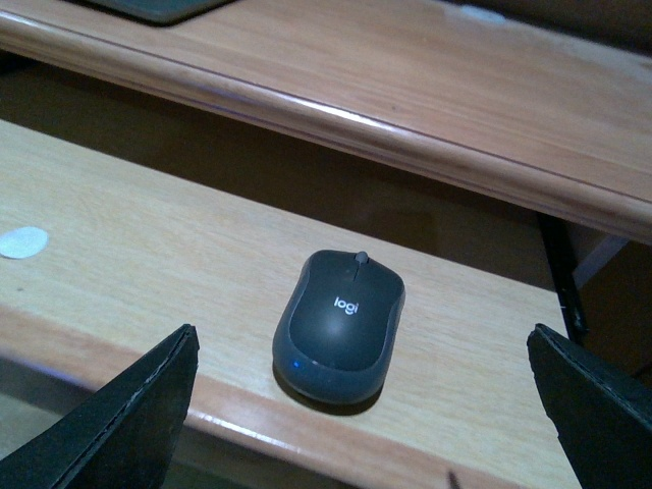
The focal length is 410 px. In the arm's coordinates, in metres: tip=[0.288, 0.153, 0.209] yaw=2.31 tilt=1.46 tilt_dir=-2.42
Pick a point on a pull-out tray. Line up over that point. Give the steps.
Pull-out tray: at (133, 256)
Going straight down, the gripper lands at: (313, 482)
Offset right in the image ≈ -0.107 m
Offset up in the image ≈ 0.118 m
Image right, in the arm's axes = (cos(yaw), sin(yaw)) = (cos(2.31), sin(2.31)) = (-0.674, 0.739)
Image up, in the arm's axes = (-sin(yaw), cos(yaw)) = (-0.739, -0.674)
Move = offset right × image right + offset up × image up = -0.107 × (-0.674, 0.739) + 0.118 × (-0.739, -0.674) = (-0.015, -0.159) m
Target = tip + move = (0.288, 0.153) + (-0.015, -0.159) = (0.273, -0.006) m
Distance to move = √((-0.015)² + (-0.159)²) = 0.160 m
Lined up already (within 0.02 m)? 0.160 ≥ 0.02, so no
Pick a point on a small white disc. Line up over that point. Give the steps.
Small white disc: at (20, 243)
Going straight down, the gripper lands at: (313, 482)
Offset right in the image ≈ -0.167 m
Offset up in the image ≈ 0.115 m
Image right, in the arm's axes = (cos(yaw), sin(yaw)) = (cos(2.31), sin(2.31)) = (-0.674, 0.739)
Image up, in the arm's axes = (-sin(yaw), cos(yaw)) = (-0.739, -0.674)
Move = offset right × image right + offset up × image up = -0.167 × (-0.674, 0.739) + 0.115 × (-0.739, -0.674) = (0.028, -0.201) m
Target = tip + move = (0.288, 0.153) + (0.028, -0.201) = (0.316, -0.048) m
Distance to move = √(0.028² + (-0.201)²) = 0.203 m
Lined up already (within 0.02 m)? 0.203 ≥ 0.02, so no
